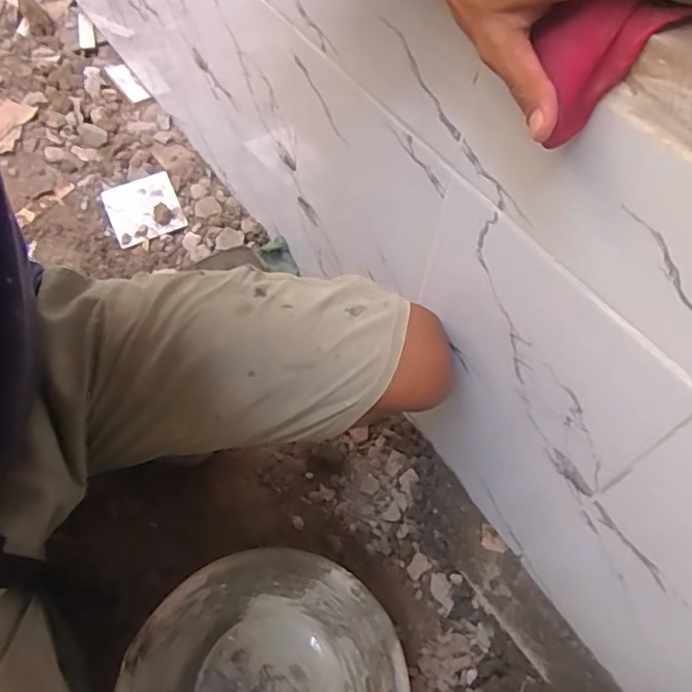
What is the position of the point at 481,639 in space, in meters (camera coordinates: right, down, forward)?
(0.156, 0.336, 0.650)

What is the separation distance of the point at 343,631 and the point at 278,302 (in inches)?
13.82

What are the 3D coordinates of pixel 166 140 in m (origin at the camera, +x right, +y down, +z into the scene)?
(-0.351, -0.402, 1.112)

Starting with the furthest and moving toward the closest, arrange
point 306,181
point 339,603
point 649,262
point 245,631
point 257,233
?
point 257,233, point 306,181, point 245,631, point 339,603, point 649,262

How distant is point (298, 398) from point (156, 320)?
5.68 inches

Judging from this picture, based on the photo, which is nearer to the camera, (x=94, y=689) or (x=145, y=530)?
(x=94, y=689)

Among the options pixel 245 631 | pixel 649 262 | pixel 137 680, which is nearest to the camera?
pixel 649 262

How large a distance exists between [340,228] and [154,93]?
2.533 feet

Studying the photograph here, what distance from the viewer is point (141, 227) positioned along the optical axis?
0.997m

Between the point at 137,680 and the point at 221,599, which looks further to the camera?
the point at 221,599

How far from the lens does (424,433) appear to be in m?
0.755

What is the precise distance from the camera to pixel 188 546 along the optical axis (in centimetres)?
71.7

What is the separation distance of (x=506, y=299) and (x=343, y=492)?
1.246ft

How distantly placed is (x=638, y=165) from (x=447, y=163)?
0.170 metres

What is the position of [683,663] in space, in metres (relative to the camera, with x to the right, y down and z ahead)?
(0.297, 0.279, 0.499)

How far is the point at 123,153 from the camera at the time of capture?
110.0 cm

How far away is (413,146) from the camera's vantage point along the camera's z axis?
0.500 metres

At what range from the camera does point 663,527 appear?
445 mm

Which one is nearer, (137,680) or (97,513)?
(137,680)

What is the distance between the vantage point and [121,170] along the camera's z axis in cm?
107.5

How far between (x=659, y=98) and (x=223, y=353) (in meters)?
0.364

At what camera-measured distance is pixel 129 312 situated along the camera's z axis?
0.508 metres

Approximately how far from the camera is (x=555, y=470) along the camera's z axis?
530 mm
